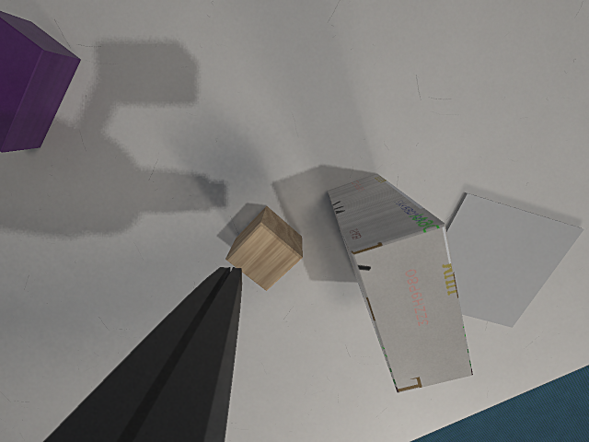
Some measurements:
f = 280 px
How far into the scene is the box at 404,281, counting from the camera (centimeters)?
11.1
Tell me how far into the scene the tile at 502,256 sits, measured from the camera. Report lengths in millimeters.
210
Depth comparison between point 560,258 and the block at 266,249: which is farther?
point 560,258
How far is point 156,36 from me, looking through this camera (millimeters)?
164
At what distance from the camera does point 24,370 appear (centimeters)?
26.3
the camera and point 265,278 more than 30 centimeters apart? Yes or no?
no
